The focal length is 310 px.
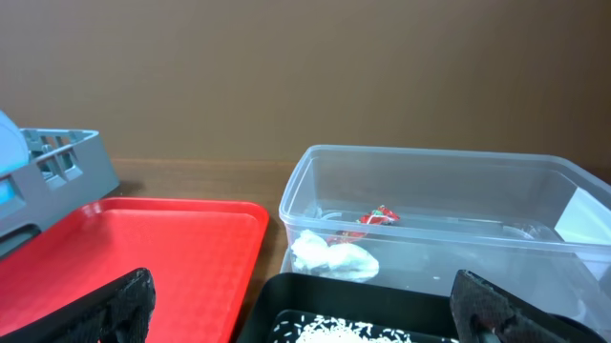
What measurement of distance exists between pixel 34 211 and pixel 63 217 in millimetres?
43

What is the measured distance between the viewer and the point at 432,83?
21.00 inches

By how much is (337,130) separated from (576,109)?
40.5 centimetres

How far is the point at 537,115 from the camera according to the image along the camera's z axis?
0.534 m

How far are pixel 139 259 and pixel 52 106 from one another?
500 mm

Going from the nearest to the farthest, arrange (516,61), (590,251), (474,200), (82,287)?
1. (590,251)
2. (82,287)
3. (474,200)
4. (516,61)

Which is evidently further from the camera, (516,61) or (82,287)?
(516,61)

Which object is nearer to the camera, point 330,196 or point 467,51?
point 330,196

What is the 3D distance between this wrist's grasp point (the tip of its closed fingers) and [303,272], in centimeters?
22.2

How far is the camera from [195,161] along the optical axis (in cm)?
64.9

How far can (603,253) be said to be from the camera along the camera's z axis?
0.760 ft

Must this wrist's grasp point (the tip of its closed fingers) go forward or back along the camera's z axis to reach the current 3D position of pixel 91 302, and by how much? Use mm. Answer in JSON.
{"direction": "back", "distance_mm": 26}

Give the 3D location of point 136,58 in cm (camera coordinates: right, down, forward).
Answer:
(-31.6, -21.3, 58.4)

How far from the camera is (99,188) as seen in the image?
0.519m

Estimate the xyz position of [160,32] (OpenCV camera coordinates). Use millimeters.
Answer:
(-256, -250, 556)

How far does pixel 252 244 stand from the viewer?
0.398m

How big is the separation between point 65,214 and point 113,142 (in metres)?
0.261

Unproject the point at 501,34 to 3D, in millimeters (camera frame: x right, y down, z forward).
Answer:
(316, -216, 486)

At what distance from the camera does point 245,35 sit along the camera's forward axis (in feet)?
1.772

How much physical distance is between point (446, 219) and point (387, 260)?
0.622ft

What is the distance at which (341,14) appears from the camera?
506 mm

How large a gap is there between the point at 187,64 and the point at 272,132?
7.98 inches

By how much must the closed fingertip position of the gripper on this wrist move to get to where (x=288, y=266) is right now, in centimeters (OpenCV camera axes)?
(-1.5, 7.4, 25.8)

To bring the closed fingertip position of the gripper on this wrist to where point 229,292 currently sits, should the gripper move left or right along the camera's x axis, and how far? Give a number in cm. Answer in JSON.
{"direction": "left", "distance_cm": 7.8}

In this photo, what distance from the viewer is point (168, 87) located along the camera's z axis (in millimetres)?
601

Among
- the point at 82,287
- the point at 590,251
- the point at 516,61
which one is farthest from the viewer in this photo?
the point at 516,61
